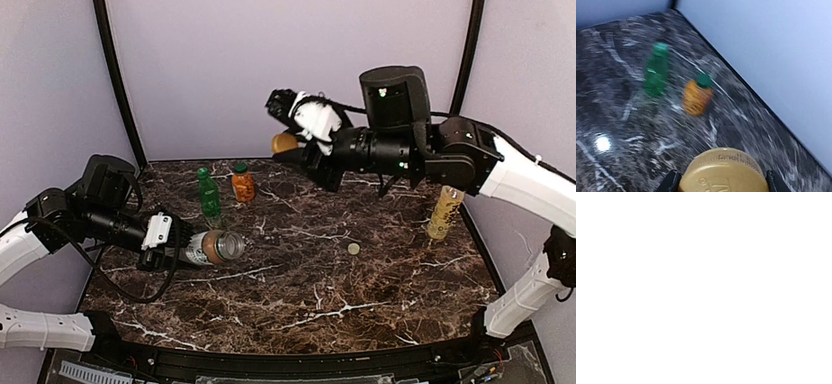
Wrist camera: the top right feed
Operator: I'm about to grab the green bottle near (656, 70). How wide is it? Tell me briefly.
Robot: Something like 5.6 centimetres.
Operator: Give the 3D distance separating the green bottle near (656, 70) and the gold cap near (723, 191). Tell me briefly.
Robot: That's roughly 44.5 centimetres.
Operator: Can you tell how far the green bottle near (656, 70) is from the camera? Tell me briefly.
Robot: Somewhere near 49.3 centimetres.
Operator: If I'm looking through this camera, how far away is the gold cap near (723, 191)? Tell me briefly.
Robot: Roughly 7.7 centimetres.
